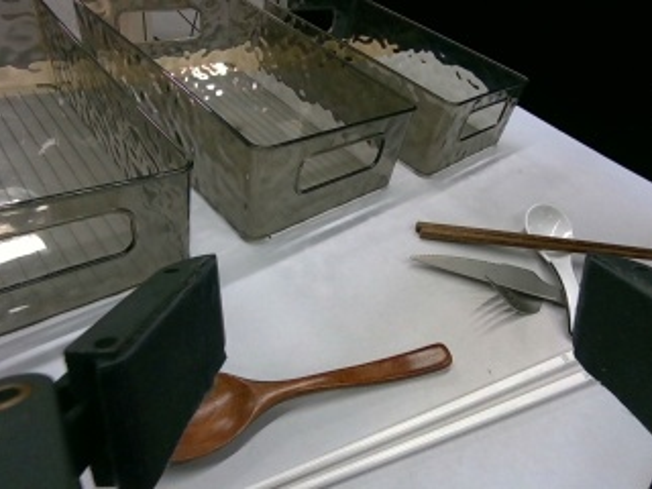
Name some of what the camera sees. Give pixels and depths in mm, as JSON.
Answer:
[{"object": "spoon", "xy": [290, 392], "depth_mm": 226}, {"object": "dark chopsticks", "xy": [559, 241], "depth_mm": 350}, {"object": "white chopsticks", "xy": [443, 420], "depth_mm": 235}]

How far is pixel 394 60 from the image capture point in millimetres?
557

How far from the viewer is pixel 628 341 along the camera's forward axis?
7.1 centimetres

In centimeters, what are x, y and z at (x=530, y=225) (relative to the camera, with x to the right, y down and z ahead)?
(17.5, -1.7, 36.3)

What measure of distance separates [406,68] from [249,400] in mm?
465

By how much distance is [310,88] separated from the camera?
434mm

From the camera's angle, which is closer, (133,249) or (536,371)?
(133,249)

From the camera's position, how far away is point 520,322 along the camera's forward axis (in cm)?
29.7

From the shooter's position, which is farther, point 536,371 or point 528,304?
point 528,304

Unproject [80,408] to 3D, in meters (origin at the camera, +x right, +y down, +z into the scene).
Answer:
(-0.033, 0.022, 0.063)

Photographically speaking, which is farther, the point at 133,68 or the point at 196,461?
the point at 133,68

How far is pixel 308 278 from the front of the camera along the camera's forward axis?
295 mm

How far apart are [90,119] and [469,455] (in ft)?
1.156

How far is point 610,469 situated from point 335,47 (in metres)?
0.387

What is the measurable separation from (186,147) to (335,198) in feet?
0.370

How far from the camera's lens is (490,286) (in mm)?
318

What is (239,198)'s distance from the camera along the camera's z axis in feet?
0.955

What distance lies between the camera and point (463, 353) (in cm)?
27.0
